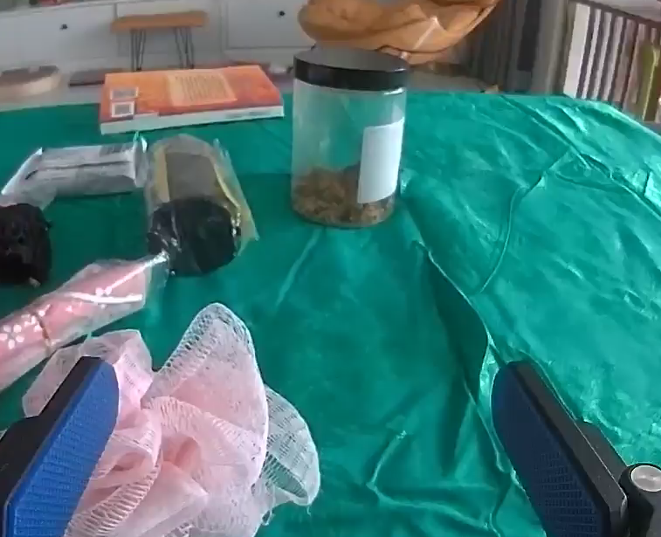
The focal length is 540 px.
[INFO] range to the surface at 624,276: 14 inches
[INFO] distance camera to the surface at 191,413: 6 inches
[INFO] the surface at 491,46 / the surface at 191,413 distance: 111 inches
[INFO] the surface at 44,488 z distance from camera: 3 inches
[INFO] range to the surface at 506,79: 99 inches
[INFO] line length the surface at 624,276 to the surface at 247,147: 14 inches
